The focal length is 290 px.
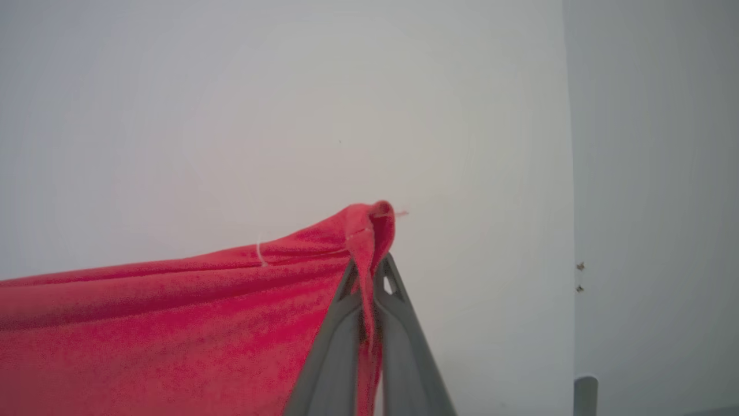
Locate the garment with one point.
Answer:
(173, 324)

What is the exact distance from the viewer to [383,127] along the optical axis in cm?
46.5
